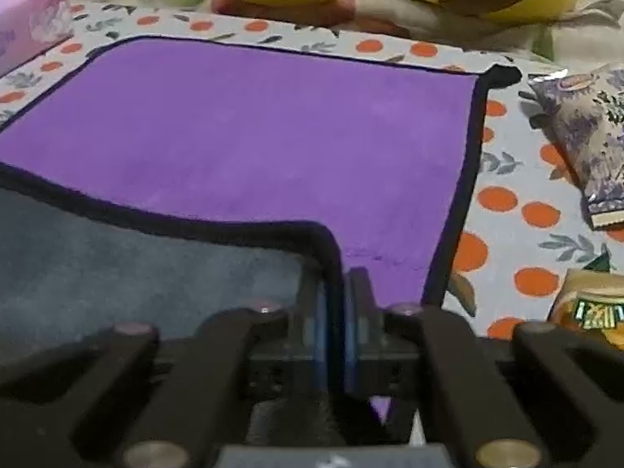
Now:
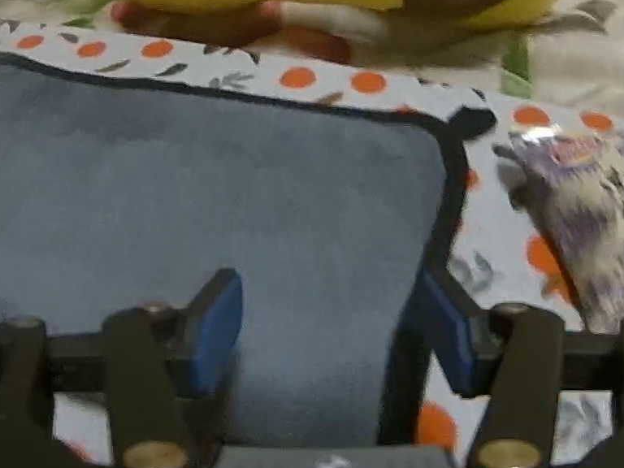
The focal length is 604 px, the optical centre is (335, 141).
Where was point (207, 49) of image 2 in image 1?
[297, 27]
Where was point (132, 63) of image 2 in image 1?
[238, 35]
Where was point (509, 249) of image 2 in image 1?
[527, 151]
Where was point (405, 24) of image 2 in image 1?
[452, 18]
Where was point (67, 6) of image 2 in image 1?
[171, 0]
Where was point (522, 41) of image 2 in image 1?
[548, 31]
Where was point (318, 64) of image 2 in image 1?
[385, 37]
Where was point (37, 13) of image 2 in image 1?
[146, 3]
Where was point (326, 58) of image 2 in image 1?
[391, 34]
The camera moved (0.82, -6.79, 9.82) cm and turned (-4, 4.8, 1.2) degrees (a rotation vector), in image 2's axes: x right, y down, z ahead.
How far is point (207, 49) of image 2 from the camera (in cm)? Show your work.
Same point in image 1: (297, 27)
Lens distortion: small
Without the rotation = (297, 27) rotated by (4, -4.8, -1.2) degrees = (242, -17)
Disparity in y = -17 - 49 = -66 px
Pixels from centre = -17 - 141 = -158 px
Depth = (focal length * move down - pixels from centre * move ahead) / disparity = (604 * (-6.79) - (-158) * 9.82) / (-66) = (-4101.16 - (-1551.56)) / (-66) = -2549.6 / (-66) = 38.6 cm
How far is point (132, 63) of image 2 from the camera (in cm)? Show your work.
Same point in image 1: (238, 35)
Lens distortion: too large to triangulate
Depth: about 37.3 cm
